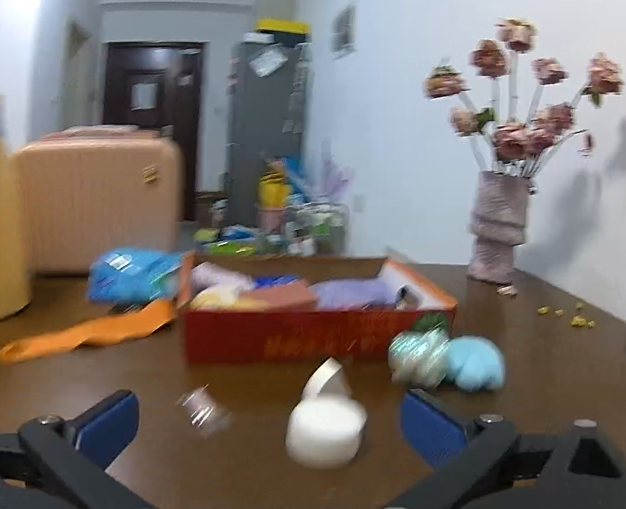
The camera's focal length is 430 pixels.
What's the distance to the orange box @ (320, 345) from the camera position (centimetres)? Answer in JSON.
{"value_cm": 47.3}
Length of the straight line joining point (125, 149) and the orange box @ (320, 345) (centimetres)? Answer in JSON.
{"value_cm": 44.3}
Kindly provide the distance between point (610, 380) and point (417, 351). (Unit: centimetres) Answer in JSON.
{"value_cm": 32.5}
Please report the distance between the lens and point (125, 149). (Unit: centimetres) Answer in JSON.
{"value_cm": 63.8}
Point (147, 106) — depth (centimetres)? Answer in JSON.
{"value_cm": 444.3}
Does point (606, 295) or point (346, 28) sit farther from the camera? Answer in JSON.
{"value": "point (346, 28)"}
